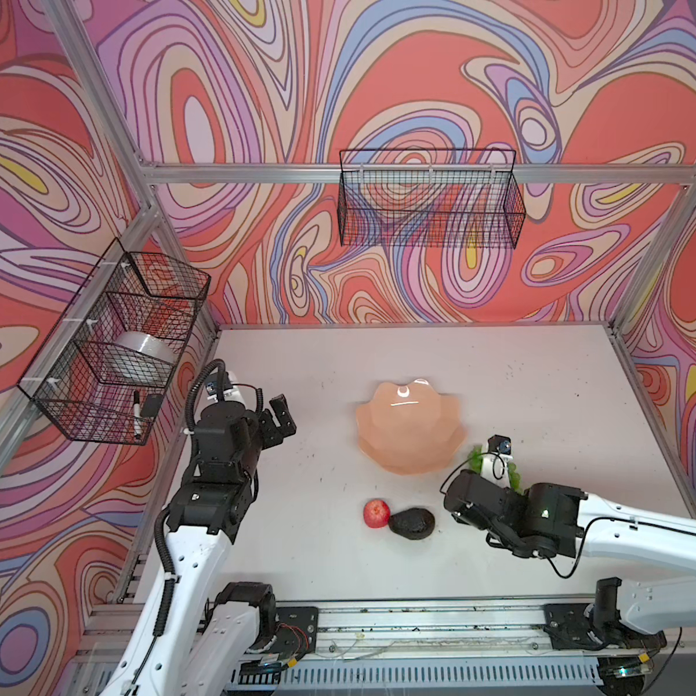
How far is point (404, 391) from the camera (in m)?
1.04
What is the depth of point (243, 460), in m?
0.59
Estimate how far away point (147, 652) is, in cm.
40.9
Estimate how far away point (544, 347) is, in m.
1.21
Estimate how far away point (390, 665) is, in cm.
71.9
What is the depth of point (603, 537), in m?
0.48
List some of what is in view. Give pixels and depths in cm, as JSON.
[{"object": "black vent grille strip", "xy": [430, 673], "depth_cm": 71.0}]
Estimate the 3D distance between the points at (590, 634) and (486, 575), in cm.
19.4
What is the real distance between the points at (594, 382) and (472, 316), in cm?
38.4
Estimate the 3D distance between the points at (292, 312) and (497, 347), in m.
0.60
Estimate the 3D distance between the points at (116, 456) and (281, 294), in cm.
56.3
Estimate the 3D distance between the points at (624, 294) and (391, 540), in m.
0.95
